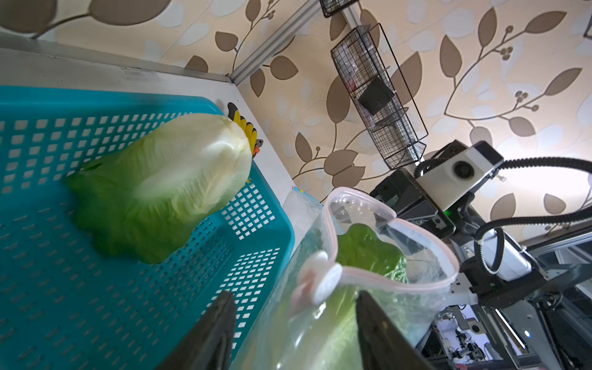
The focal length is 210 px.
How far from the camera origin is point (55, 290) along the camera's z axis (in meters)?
0.18

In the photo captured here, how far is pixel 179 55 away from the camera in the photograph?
0.46 metres

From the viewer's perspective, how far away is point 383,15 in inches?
23.94

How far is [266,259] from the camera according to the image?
1.066 feet

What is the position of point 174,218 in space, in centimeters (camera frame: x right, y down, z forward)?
(-11.6, 3.1, 19.9)

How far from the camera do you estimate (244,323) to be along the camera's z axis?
0.748ft

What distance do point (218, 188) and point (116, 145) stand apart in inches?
5.40

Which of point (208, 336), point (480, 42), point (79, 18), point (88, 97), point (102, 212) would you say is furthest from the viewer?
point (480, 42)

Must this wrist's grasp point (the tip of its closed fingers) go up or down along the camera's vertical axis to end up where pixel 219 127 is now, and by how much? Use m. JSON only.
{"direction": "up", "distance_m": 0.097}

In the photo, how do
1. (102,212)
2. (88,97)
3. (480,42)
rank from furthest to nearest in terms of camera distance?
1. (480,42)
2. (102,212)
3. (88,97)

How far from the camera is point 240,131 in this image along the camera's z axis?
0.20 meters

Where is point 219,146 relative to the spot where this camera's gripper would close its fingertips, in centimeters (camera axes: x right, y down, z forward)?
(-6.6, -8.1, 8.3)

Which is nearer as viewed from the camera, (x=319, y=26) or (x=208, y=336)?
(x=208, y=336)

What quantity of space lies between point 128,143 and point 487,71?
0.88 m

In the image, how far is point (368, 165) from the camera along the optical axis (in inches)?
30.24

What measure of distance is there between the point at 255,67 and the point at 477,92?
2.320 ft

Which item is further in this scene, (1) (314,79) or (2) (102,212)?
(1) (314,79)

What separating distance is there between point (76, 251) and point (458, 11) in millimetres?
920

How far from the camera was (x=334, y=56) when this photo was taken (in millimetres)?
555

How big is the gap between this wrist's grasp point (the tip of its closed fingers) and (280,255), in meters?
0.23

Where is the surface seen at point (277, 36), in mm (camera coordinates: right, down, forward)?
(-56, -443, 660)

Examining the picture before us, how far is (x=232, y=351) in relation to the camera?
0.08 m

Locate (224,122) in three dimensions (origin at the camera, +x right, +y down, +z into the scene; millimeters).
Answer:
(-63, -52, 186)

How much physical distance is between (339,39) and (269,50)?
22.5 centimetres

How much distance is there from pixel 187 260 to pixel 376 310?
0.929ft

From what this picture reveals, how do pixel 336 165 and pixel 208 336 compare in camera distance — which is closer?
pixel 208 336

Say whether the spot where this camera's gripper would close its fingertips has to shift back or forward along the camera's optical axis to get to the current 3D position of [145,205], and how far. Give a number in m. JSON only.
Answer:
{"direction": "forward", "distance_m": 0.094}
